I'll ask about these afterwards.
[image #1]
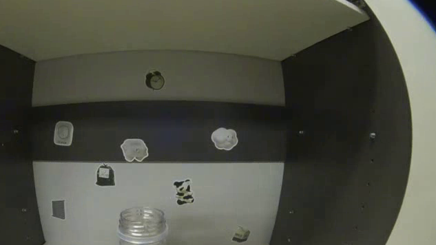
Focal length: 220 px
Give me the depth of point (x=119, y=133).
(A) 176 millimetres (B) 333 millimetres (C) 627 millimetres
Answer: B
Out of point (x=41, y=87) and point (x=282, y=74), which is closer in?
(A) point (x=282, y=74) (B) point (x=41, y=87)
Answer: B
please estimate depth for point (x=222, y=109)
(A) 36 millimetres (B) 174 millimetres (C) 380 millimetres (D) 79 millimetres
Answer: C
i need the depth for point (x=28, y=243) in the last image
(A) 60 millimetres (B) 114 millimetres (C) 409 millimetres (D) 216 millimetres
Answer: D
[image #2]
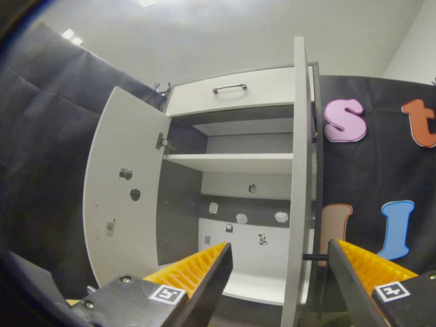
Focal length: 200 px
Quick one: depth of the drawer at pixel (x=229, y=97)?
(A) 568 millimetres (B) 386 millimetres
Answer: A
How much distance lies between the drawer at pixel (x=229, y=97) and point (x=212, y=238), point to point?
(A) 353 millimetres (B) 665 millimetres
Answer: B
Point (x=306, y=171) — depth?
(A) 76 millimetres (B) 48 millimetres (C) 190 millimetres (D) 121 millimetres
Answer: C
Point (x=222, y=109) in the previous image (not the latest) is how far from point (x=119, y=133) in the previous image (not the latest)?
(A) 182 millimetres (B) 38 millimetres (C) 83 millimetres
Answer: A
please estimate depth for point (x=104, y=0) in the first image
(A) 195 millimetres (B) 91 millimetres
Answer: A
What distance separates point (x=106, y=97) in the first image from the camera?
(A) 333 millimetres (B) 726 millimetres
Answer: A
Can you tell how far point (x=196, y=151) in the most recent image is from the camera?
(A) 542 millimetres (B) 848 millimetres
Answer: B
